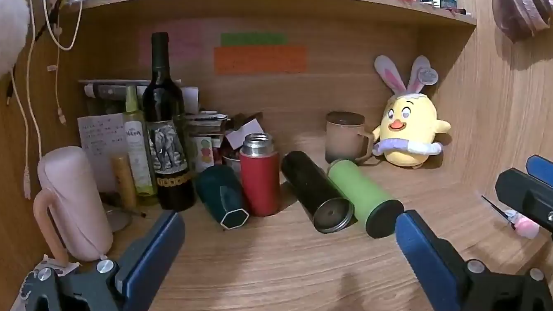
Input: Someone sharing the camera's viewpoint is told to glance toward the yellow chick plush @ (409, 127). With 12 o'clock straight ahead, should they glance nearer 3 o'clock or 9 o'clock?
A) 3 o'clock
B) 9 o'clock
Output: A
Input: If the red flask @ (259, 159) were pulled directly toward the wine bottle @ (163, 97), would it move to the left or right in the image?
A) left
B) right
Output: A
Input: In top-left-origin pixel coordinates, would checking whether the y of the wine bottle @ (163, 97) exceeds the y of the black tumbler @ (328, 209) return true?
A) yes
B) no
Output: B
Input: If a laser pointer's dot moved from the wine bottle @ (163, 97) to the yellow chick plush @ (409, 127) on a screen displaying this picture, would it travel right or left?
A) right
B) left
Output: A
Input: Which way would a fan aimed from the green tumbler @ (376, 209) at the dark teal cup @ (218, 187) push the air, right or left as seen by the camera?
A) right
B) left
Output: B
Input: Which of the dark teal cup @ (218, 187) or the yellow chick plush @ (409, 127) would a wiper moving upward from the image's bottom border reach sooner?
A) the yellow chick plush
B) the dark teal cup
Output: B
